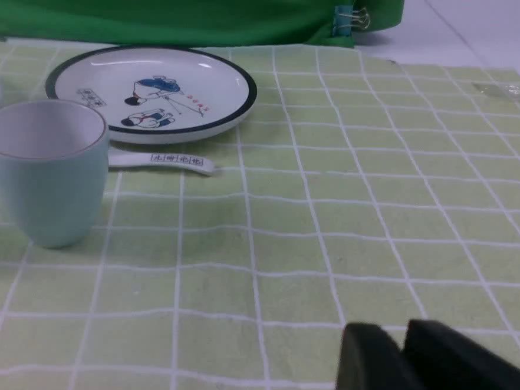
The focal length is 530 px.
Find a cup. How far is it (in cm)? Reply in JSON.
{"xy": [44, 171], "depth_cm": 28.4}
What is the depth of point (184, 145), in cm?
43.9
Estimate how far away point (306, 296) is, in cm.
31.0
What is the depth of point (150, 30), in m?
0.62
